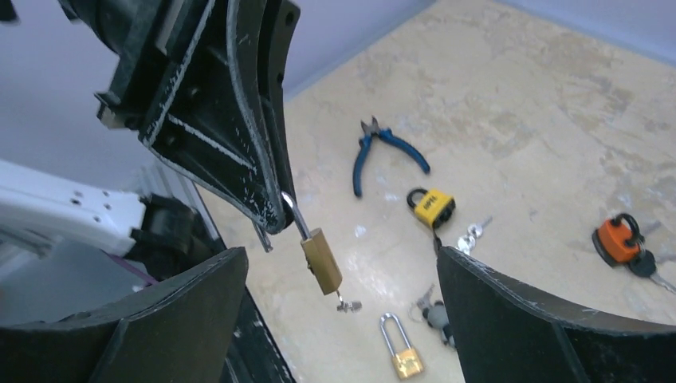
What left-right shift would put the TCP in line with the orange padlock? Answer: 29.7 centimeters to the right.
Must the end effector translate rightward to align with the small key near (475, 230)? Answer: Yes.
Please tell me the depth of the small key near (475, 230) as seen from the camera. Answer: 45.7 centimeters.
How far in front of the end effector tip, along its axis, is the orange padlock? Answer: 14.0 centimeters.
